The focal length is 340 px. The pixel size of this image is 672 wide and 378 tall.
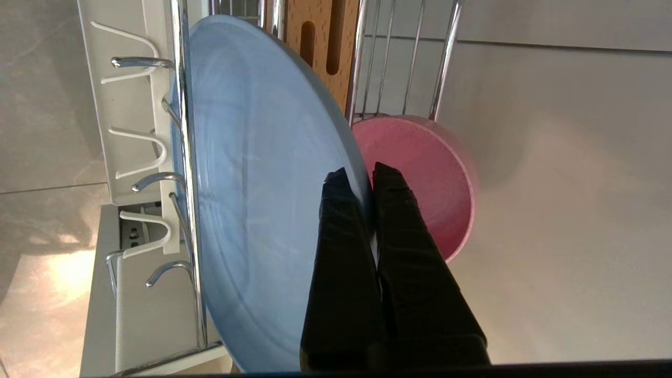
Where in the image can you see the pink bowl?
(420, 179)

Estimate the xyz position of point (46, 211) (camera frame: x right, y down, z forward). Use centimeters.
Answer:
(-56.4, 3.5, 65.0)

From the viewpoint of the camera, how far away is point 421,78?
325 mm

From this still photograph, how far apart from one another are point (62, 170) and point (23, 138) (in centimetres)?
7.7

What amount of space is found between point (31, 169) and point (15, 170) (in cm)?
2.2

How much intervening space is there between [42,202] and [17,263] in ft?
0.480

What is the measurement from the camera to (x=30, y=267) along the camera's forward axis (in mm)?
684

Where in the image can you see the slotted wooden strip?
(320,48)

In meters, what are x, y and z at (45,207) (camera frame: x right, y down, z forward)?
(-0.563, 0.027, 0.648)

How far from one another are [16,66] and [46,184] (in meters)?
0.209

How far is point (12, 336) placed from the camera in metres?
0.727

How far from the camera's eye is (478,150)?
278 mm

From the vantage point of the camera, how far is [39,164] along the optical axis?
2.010ft

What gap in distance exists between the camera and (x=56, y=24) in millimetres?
537

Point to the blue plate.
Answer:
(262,184)

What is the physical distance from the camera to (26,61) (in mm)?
542

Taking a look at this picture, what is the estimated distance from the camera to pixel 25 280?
68.9 cm
